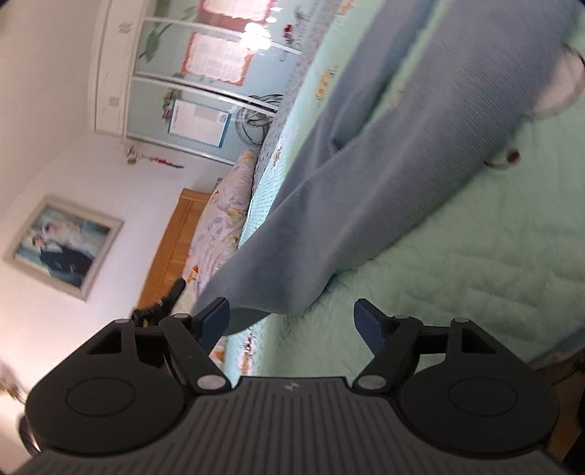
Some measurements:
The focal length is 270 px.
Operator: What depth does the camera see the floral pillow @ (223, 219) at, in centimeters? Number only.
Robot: 140.3
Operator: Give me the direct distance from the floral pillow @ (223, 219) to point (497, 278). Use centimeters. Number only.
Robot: 137.9
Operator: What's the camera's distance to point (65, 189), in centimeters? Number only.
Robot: 178.1
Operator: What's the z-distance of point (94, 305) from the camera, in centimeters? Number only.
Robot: 140.4
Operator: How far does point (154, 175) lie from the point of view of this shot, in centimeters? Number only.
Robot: 235.2
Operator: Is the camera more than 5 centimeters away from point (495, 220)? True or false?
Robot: true
